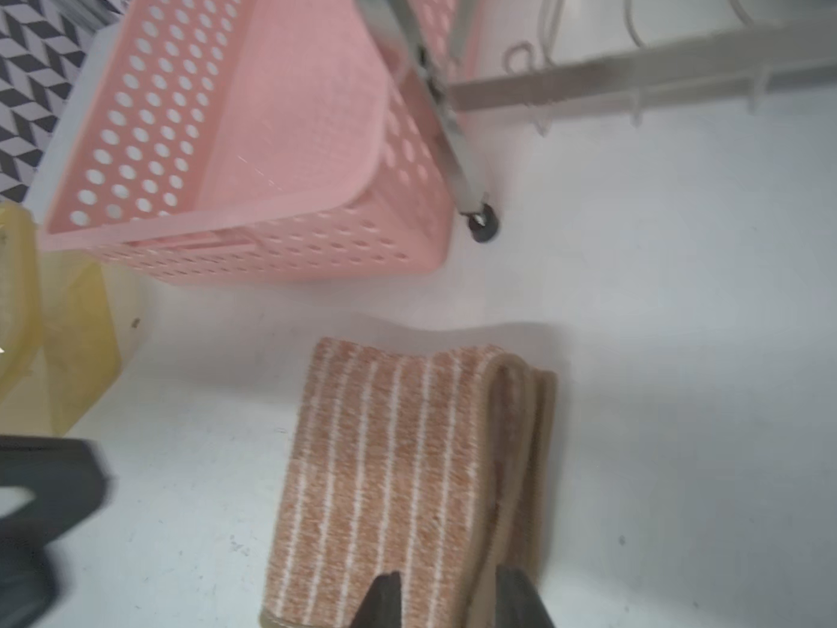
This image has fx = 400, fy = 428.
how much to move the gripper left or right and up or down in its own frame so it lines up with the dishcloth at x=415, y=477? Right by 0.004 metres, down by 0.033 metres
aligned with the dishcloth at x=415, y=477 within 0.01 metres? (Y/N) N
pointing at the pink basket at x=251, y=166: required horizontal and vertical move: Left by 0.117 metres, up by 0.067 metres
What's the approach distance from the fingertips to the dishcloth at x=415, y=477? About 0.067 metres
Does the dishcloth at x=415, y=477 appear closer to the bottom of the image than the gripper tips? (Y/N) N
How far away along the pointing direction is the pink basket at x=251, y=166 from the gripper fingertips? About 0.266 metres
